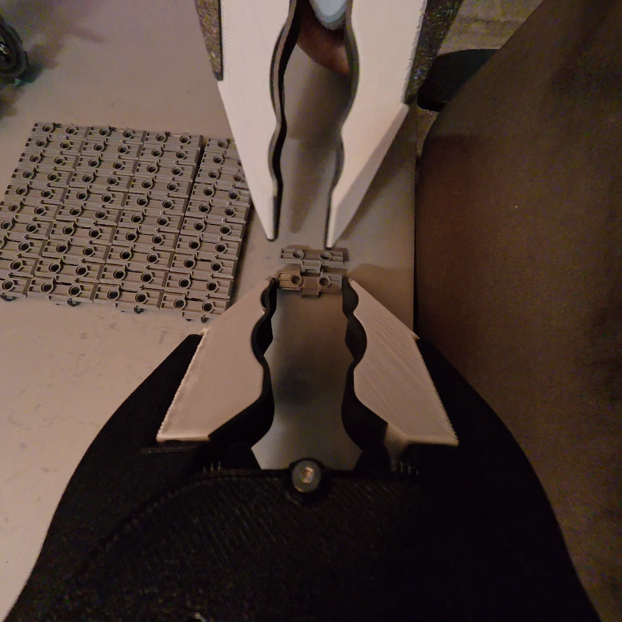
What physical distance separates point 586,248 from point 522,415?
7.6 centimetres

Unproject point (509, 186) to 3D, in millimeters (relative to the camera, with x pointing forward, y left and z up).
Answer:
(135, -102, 65)

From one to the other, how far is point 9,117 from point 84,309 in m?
0.16

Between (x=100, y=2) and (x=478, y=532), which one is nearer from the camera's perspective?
(x=478, y=532)

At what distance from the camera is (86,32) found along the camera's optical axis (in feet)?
0.67

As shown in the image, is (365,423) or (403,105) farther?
(403,105)

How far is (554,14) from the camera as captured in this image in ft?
0.44

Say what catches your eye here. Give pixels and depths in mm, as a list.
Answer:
- beige table [67, 387]: 143 mm
- small grey track link [296, 280]: 152 mm

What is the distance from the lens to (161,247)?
155 mm

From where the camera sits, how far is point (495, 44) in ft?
3.85

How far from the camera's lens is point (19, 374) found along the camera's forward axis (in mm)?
144

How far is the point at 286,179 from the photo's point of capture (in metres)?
0.17

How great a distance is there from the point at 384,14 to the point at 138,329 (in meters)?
0.18

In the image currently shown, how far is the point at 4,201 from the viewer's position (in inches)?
6.38

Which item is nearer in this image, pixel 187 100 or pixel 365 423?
pixel 365 423

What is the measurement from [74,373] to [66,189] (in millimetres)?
115

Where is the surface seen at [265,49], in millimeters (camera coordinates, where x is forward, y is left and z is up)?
(95, 16, 95)

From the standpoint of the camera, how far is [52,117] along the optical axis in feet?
0.61
